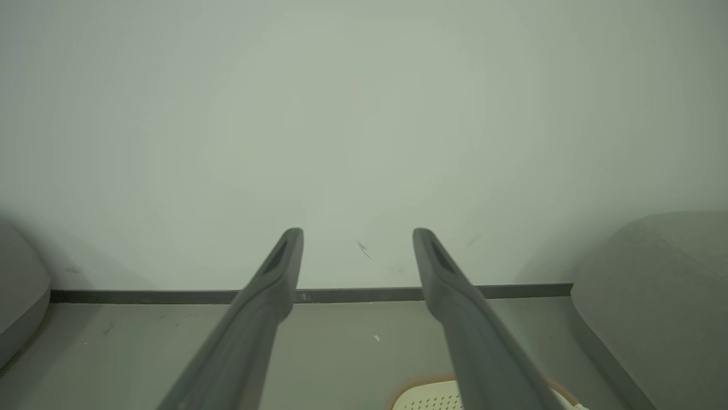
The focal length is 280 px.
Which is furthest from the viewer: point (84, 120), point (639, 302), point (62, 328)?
point (62, 328)

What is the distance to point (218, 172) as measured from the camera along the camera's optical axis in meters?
0.54

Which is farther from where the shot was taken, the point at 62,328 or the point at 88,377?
the point at 62,328

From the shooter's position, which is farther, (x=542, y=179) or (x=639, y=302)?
(x=542, y=179)

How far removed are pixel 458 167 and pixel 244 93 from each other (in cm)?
41.7

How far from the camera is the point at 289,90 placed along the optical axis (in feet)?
1.55

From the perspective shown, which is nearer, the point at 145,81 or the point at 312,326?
the point at 145,81

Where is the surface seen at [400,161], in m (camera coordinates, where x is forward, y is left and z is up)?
(0.539, -0.071, 0.072)

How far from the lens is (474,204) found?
0.59 meters

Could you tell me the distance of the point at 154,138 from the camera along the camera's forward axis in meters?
0.51

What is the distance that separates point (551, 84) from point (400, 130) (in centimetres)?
27.6

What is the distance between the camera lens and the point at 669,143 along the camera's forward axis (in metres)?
0.53

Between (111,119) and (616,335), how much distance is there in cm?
98.1

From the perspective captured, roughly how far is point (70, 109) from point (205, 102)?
10.09 inches

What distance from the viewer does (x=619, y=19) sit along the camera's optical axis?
42.2 centimetres

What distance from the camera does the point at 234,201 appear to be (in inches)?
22.52

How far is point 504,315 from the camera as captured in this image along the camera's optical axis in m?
0.67

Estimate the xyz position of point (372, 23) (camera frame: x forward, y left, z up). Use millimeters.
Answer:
(426, -13, 274)

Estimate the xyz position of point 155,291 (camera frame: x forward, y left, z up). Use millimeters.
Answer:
(686, 527, -235)

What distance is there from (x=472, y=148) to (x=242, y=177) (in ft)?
1.48

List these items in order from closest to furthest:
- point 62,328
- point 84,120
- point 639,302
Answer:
point 639,302 < point 84,120 < point 62,328

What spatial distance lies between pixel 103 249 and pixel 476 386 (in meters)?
0.85

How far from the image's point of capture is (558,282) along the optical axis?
712mm
